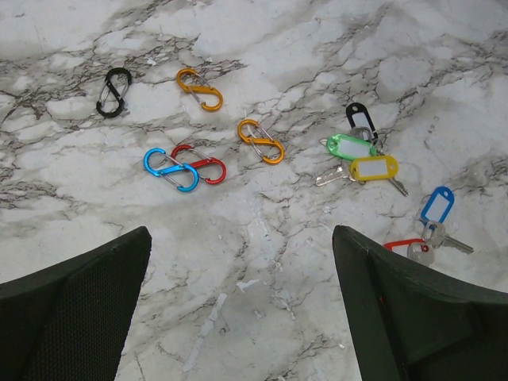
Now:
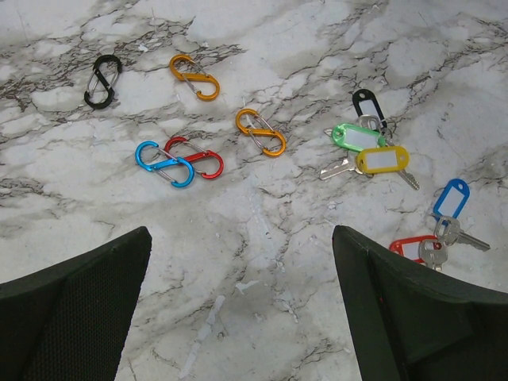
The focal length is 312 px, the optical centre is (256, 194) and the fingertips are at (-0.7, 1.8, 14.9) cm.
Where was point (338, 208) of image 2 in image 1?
[333, 212]
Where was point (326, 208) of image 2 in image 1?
[322, 212]
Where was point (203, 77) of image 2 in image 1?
[207, 89]
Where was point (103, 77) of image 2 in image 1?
[114, 88]
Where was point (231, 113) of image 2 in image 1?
[233, 123]
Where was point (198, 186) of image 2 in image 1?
[202, 190]
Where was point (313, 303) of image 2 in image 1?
[309, 301]
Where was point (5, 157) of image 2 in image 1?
[21, 161]
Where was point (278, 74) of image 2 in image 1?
[277, 87]
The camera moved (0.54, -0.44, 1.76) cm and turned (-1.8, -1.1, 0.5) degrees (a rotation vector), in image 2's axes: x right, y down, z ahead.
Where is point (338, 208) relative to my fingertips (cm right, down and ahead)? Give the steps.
Same point in image 1: (333, 212)
Lens distortion: small
Corrected for the turn = (333, 212) rotated by (1.8, 1.1, -0.5) degrees = (339, 202)
Parallax in y = 202 − 208 = -6 px, too small to triangulate
Depth ≈ 26.3 cm
Right of the camera = (x − centre x) × depth ÷ focal length = (338 − 256) × 26.3 ÷ 312 = 6.9 cm
Down from the camera = (y − centre y) × depth ÷ focal length = (208 − 194) × 26.3 ÷ 312 = 1.2 cm
Offset = (right, down, depth) − fingertips = (6.9, 1.2, 26.3) − (-0.7, 1.8, 14.9) = (7.6, -0.6, 11.4) cm
Would closing now pinch that exact spot? no
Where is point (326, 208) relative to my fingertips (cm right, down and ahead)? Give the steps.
Same point in image 1: (322, 212)
Lens distortion: small
Corrected for the turn = (322, 212) rotated by (1.8, 1.1, -0.5) degrees = (328, 202)
Parallax in y = 202 − 208 = -6 px, too small to triangulate
Depth ≈ 26.2 cm
Right of the camera = (x − centre x) × depth ÷ focal length = (326 − 256) × 26.2 ÷ 312 = 5.9 cm
Down from the camera = (y − centre y) × depth ÷ focal length = (208 − 194) × 26.2 ÷ 312 = 1.2 cm
Offset = (right, down, depth) − fingertips = (5.9, 1.2, 26.2) − (-0.7, 1.8, 14.9) = (6.6, -0.6, 11.3) cm
Would closing now pinch that exact spot? no
